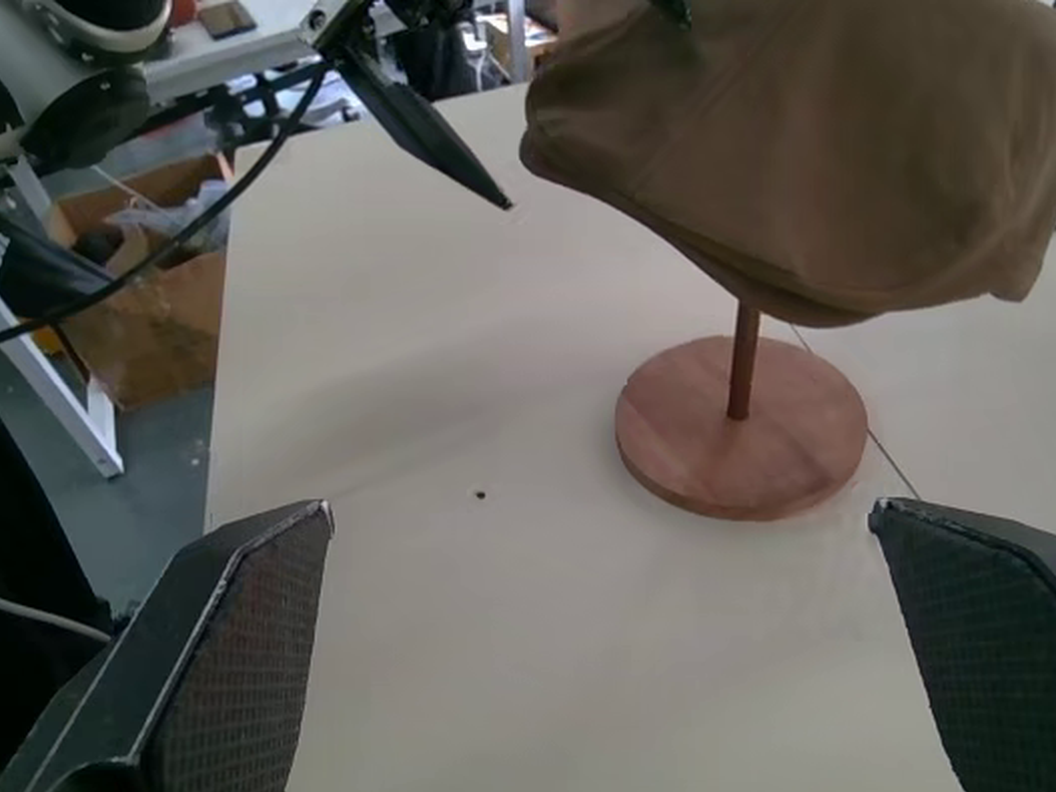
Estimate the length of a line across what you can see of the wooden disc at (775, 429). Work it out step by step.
Actual size ≈ 13.8 cm
Endpoints: (615, 422), (865, 434)
Size in the image = sqrt((865 - 615)^2 + (434 - 422)^2) = 250 px
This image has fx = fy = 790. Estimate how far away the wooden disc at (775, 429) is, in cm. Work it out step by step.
Depth = focal length * actual size / size in the image = 790 * 13.8 / 250 = 43.6 cm
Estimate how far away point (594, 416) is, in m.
0.49
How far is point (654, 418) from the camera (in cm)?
46.8
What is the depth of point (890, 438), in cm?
44.4
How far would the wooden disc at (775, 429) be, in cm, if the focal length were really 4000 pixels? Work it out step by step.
Depth = focal length * actual size / size in the image = 4000 * 13.8 / 250 = 220.8 cm
